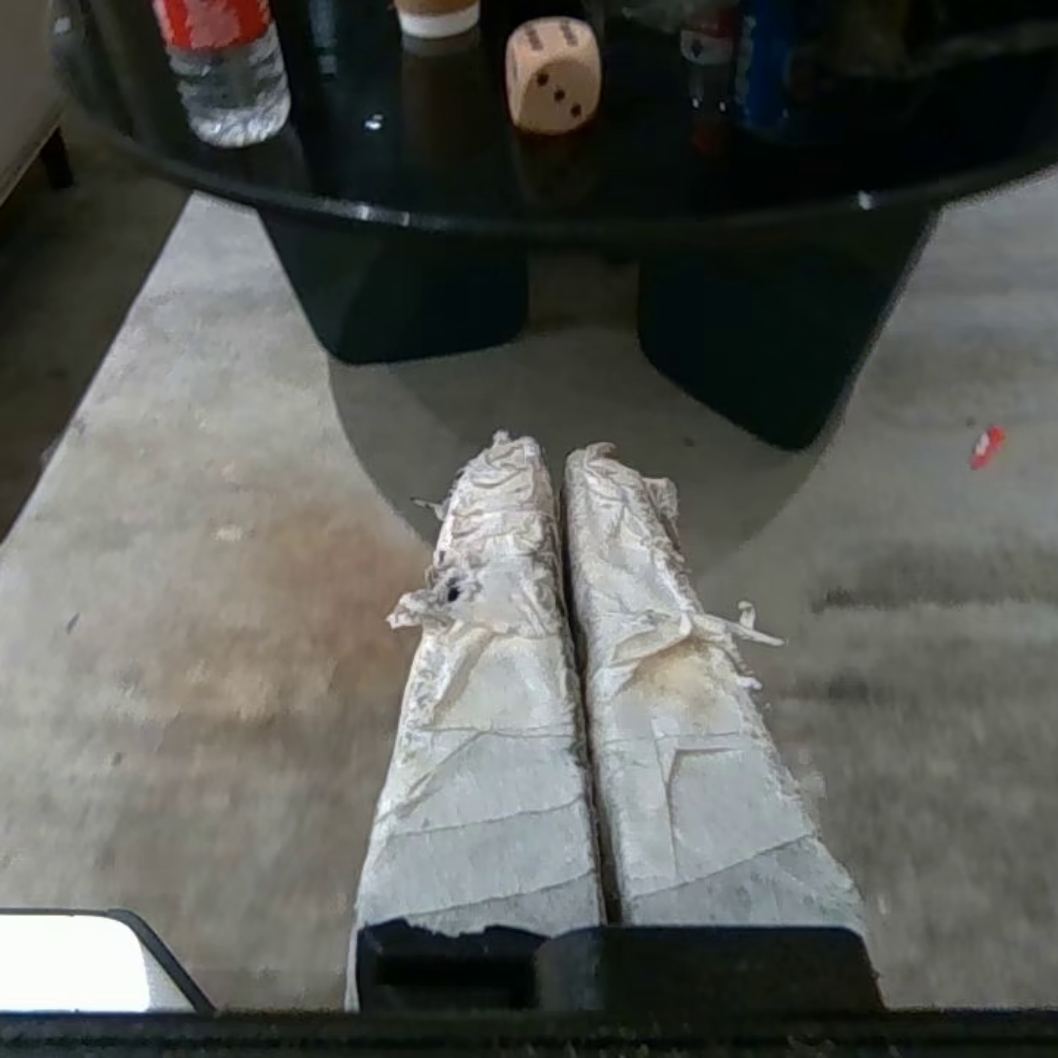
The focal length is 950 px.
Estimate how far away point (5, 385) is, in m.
1.15
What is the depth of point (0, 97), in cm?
111.8
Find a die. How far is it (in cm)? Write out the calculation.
Location: (550, 41)
Endpoints: (506, 76), (601, 76)
Size in pixels = 601 - 506 = 95 px
Real size: about 5.6 cm
Depth = focal length * real size / size in pixels = 950 * 5.6 / 95 = 56.0 cm
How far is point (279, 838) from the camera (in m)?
0.75
